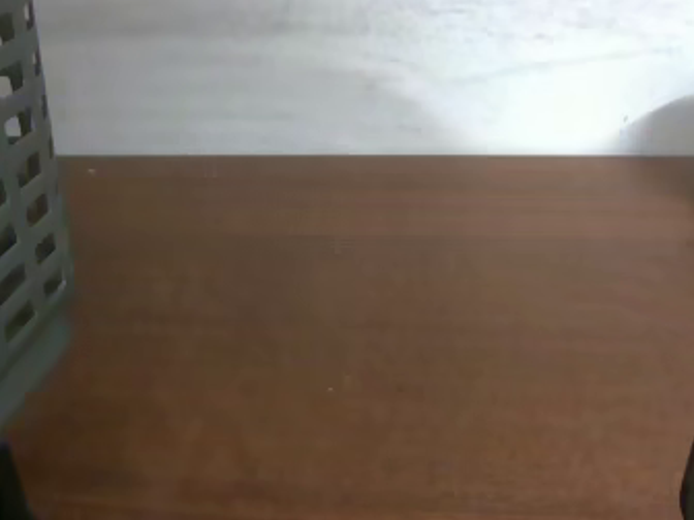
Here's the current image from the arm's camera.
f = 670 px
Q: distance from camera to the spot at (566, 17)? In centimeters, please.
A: Approximately 54.9 cm
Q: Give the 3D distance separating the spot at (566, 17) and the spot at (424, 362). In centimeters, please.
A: Approximately 33.9 cm
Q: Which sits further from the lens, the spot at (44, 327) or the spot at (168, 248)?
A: The spot at (168, 248)
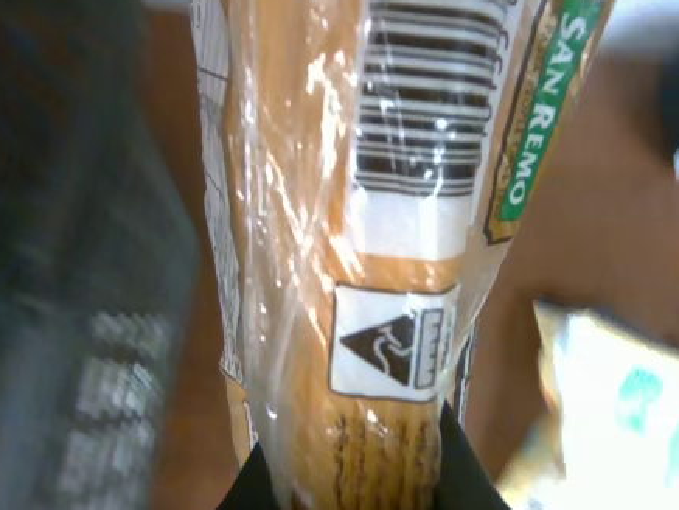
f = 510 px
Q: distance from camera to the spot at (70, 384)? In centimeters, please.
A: Approximately 27.7 cm
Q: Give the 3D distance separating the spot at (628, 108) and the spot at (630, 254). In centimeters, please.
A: Approximately 16.3 cm
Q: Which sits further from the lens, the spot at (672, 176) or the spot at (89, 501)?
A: The spot at (672, 176)
